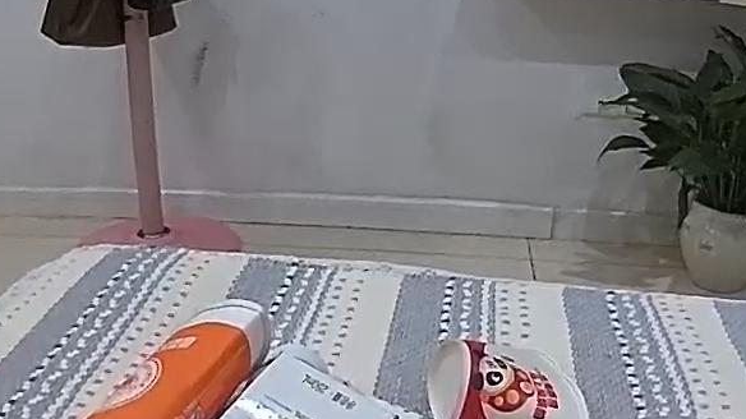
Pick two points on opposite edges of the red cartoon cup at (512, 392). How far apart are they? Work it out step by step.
Real size: about 8.4 cm
Edges: (426, 389), (581, 395)
Size in the image = sqrt((581 - 426)^2 + (395 - 389)^2) = 155 px
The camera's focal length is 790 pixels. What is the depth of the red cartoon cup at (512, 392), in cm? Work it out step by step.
Distance = focal length * real size / size in the image = 790 * 8.4 / 155 = 42.8 cm
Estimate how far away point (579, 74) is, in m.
1.621
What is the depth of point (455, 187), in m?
1.761
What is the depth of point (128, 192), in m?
1.864
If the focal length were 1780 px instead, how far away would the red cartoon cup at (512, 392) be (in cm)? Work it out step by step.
Distance = focal length * real size / size in the image = 1780 * 8.4 / 155 = 96.5 cm
